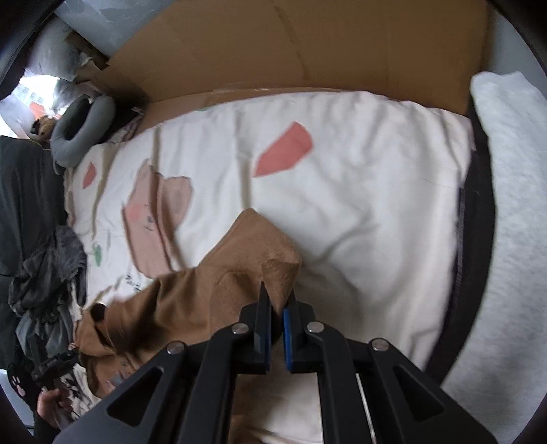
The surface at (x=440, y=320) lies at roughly 4.7 inches from the camera.
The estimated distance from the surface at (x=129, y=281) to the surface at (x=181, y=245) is 5.0 inches.
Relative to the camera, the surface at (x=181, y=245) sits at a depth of 9.3 inches.
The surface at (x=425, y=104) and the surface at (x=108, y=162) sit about 25.7 inches from each other.
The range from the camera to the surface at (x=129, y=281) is 10.1 inches.
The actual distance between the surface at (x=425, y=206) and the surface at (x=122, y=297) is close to 16.2 inches.
